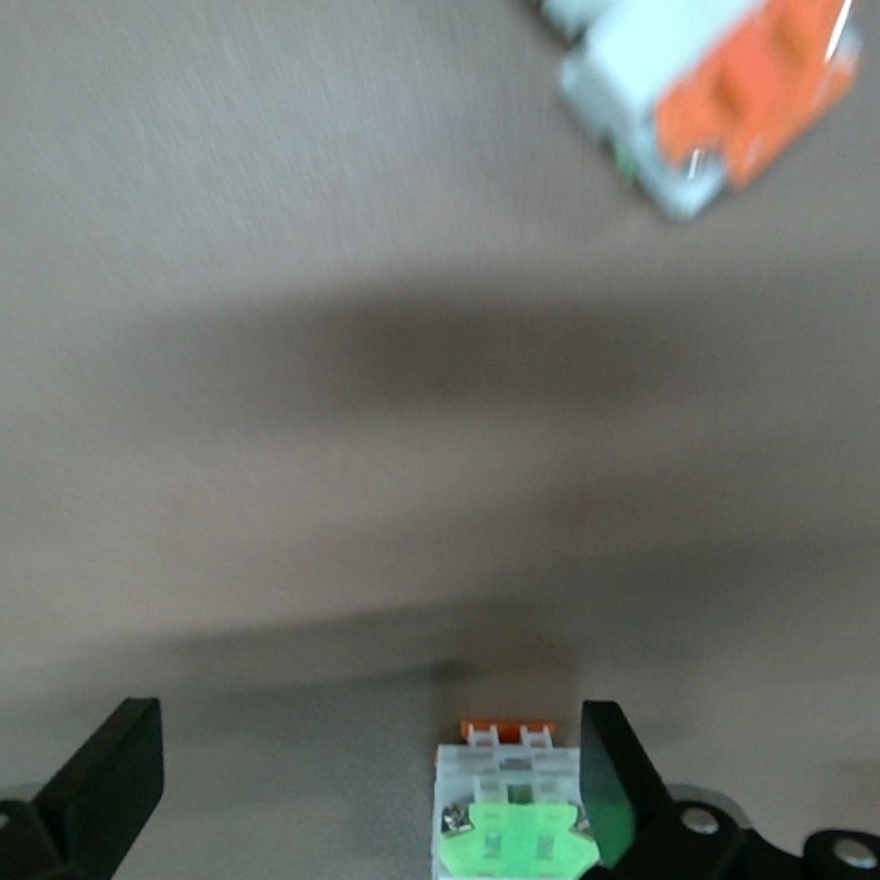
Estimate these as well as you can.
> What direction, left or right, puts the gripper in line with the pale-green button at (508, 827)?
Right.
